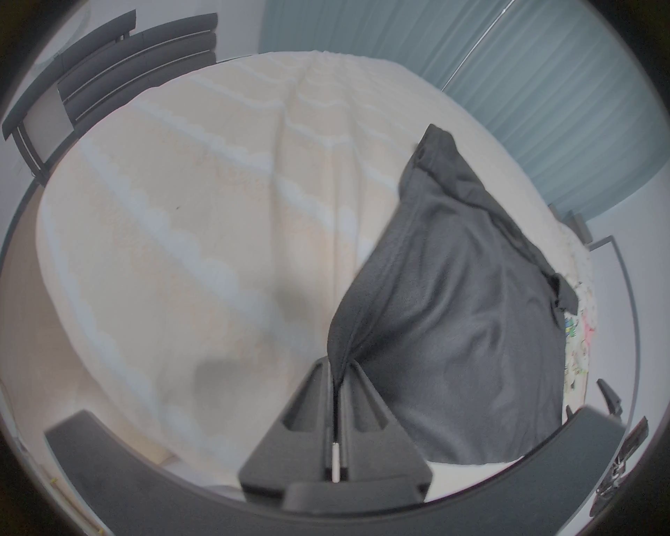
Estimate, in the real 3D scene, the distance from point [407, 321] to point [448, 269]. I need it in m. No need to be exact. 0.06 m
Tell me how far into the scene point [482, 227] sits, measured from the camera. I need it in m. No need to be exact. 0.16 m
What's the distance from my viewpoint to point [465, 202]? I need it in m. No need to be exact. 0.17 m
